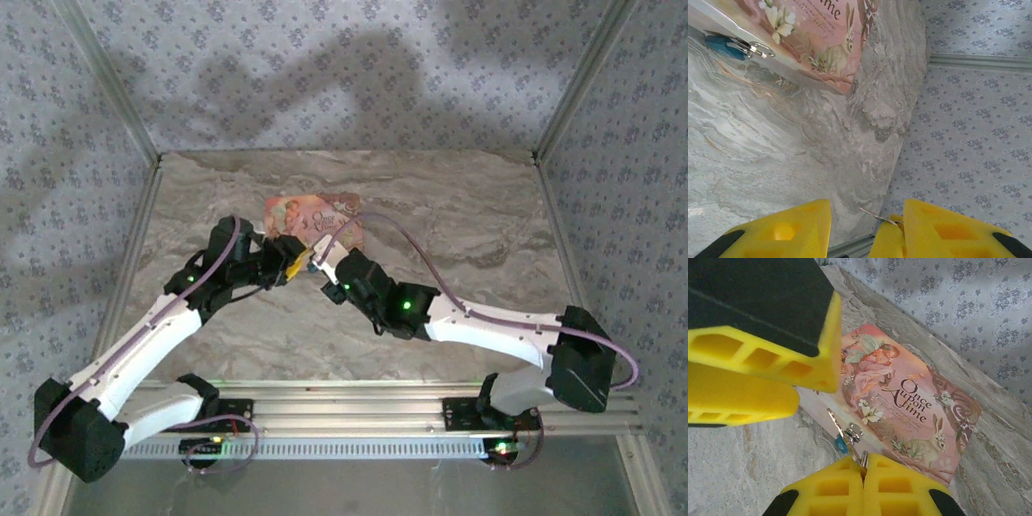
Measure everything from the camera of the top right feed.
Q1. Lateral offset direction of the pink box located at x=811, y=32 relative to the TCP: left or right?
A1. Left, as far as I can tell.

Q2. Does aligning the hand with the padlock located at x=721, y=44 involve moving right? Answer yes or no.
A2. no

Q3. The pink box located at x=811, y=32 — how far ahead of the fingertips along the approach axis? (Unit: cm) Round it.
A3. 15 centimeters.

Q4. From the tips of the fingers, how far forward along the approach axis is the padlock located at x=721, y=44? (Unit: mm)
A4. 127 millimeters in the pointing direction.

